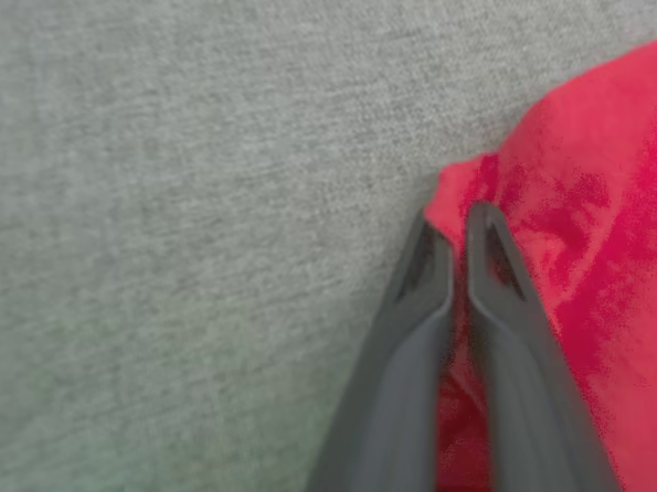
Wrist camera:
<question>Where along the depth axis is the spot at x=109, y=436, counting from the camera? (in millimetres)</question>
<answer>92 mm</answer>
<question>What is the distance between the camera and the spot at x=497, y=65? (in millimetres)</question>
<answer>103 mm</answer>
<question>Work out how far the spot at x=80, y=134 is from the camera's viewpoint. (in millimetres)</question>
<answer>103 mm</answer>
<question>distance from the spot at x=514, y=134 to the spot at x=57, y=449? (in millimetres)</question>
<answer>89 mm</answer>
